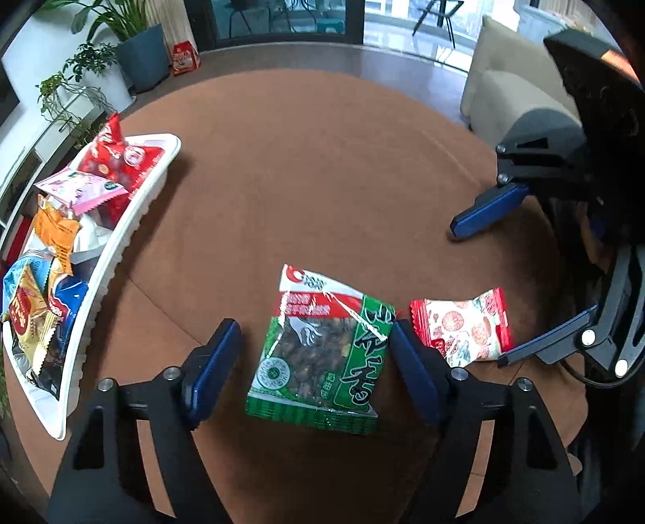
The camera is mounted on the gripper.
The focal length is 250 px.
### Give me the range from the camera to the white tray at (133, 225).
The camera is 148 mm from the white tray at (133, 225).

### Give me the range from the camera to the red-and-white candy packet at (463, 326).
The camera is 123 mm from the red-and-white candy packet at (463, 326).

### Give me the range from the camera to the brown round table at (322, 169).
The camera is 182 mm from the brown round table at (322, 169).

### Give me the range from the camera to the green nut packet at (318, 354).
The camera is 114 mm from the green nut packet at (318, 354).

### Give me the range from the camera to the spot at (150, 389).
The camera is 62 mm from the spot at (150, 389).

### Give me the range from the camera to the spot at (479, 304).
The camera is 126 mm from the spot at (479, 304).

